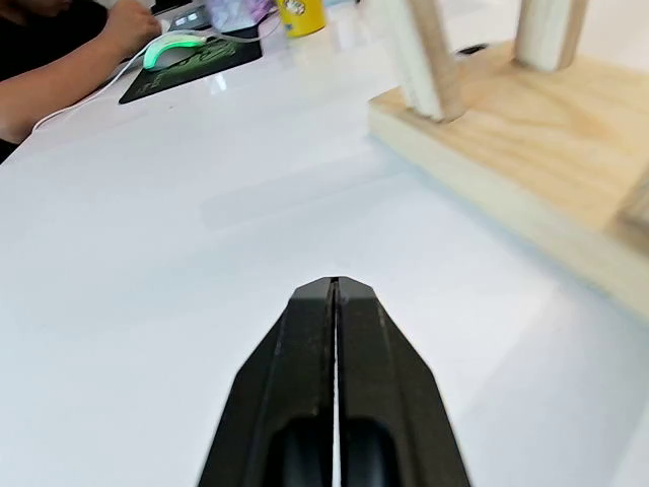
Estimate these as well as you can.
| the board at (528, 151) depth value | 164 millimeters |
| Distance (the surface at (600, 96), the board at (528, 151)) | 69 millimeters |
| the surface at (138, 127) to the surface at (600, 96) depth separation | 214 millimeters |
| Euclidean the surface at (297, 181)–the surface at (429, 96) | 105 millimeters |
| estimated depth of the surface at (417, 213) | 184 millimeters |
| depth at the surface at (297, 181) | 234 millimeters |
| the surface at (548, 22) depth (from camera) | 198 millimeters |
